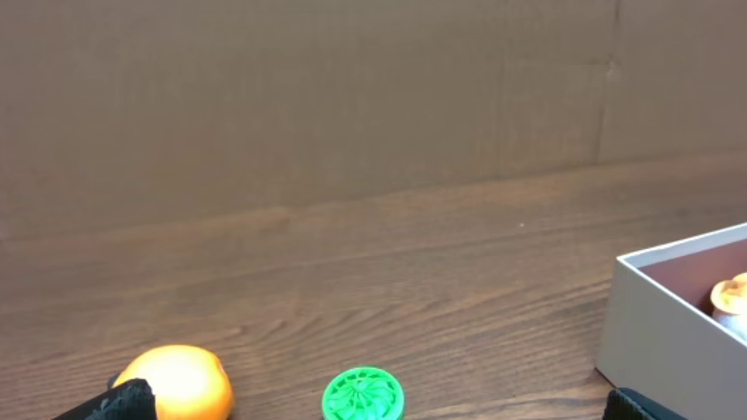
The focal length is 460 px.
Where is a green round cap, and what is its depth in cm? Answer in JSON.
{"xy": [362, 395], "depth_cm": 28.5}
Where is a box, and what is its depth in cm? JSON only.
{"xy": [672, 357], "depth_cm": 24.6}
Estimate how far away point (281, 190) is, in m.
0.590
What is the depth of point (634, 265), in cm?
27.3
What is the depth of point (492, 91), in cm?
56.7
